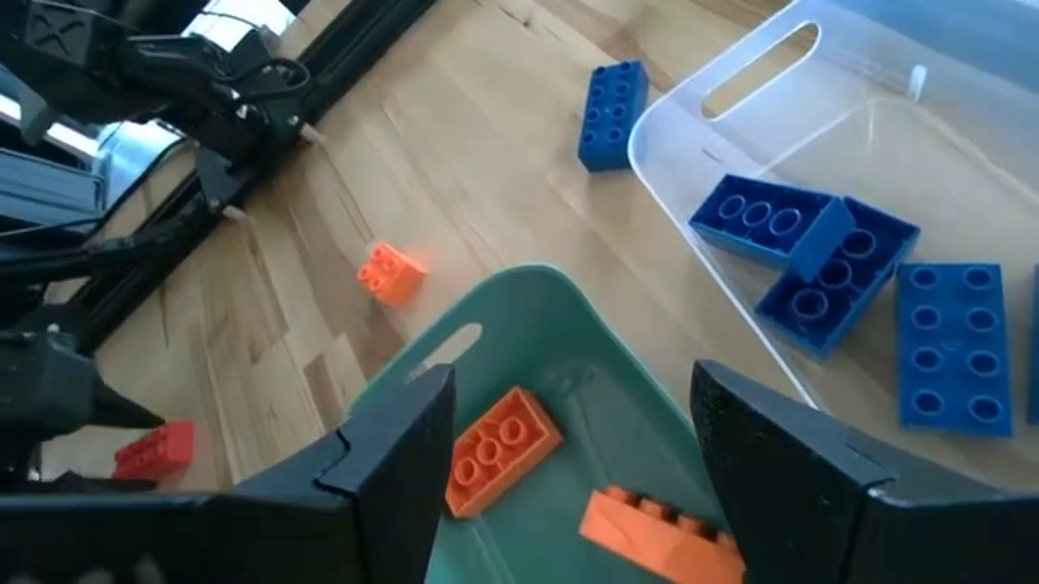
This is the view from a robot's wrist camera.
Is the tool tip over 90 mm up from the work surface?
Yes.

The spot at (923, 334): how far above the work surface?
About 26 mm.

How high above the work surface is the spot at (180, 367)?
About 0 mm.

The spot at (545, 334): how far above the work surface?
About 35 mm.

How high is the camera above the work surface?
About 265 mm.

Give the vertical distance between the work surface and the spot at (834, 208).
About 44 mm.

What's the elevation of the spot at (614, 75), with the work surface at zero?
About 18 mm.

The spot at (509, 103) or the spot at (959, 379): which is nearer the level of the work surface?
The spot at (509, 103).

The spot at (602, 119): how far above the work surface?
About 19 mm.

